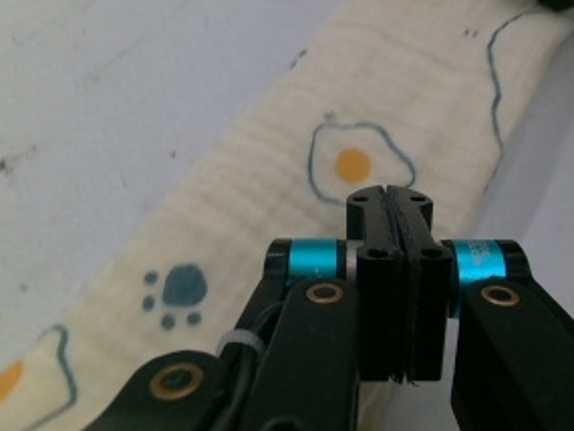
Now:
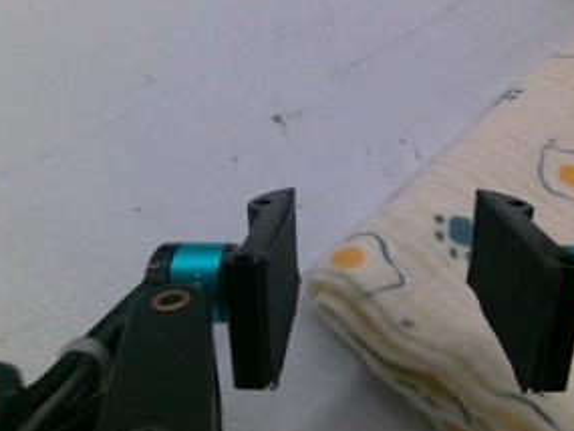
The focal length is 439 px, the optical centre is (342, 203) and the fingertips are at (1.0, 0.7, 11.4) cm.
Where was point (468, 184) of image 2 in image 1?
[202, 212]
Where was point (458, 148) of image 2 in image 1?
[200, 160]
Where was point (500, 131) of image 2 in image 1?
[259, 121]
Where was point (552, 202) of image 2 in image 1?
[324, 215]
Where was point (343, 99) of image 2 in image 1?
[96, 113]
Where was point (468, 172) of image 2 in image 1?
[205, 194]
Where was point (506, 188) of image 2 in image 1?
[260, 205]
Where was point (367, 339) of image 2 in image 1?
out of view
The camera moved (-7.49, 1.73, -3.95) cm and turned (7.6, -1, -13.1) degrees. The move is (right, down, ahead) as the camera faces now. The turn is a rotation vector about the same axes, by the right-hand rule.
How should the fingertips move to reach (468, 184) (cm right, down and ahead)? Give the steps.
In image 1: (202, 212)
Lens distortion: small
Corrected for the turn = (202, 212) rotated by (-7.6, 1, 13.1) degrees = (204, 239)
Parallax in x = 204 - 468 = -264 px
Pixels from centre = 204 - 342 = -138 px
Depth = (focal length * move right - pixels from centre * move ahead) / parallax = (439 * (-7.49) - (-138) * (-3.95)) / (-264) = (-3288.11 - 545.1) / (-264) = -3833.21 / (-264) = 14.5 cm
Right of the camera = (x - centre x) * depth / focal length = (468 - 342) * 14.5 / 439 = 4.2 cm
Down from the camera = (y - centre y) * depth / focal length = (184 - 203) * 14.5 / 439 = -0.6 cm
Offset = (right, down, depth) - fingertips = (4.2, -0.6, 14.5) - (1.0, 0.7, 11.4) = (3.2, -1.3, 3.1) cm
Between the fingers? no
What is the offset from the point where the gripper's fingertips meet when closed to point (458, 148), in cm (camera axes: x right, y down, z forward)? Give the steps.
In image 1: (200, 160)
Lens distortion: small
Corrected for the turn = (200, 160) rotated by (-7.6, 1, 13.1) degrees = (216, 188)
Parallax in x = 216 - 458 = -242 px
Pixels from centre = 216 - 342 = -126 px
Depth = (focal length * move right - pixels from centre * move ahead) / parallax = (439 * (-7.49) - (-126) * (-3.95)) / (-242) = (-3288.11 - 497.7) / (-242) = -3785.81 / (-242) = 15.6 cm
Right of the camera = (x - centre x) * depth / focal length = (458 - 342) * 15.6 / 439 = 4.1 cm
Down from the camera = (y - centre y) * depth / focal length = (148 - 203) * 15.6 / 439 = -2.0 cm
Offset = (right, down, depth) - fingertips = (4.1, -2.0, 15.6) - (1.0, 0.7, 11.4) = (3.1, -2.7, 4.2) cm
Between the fingers? no
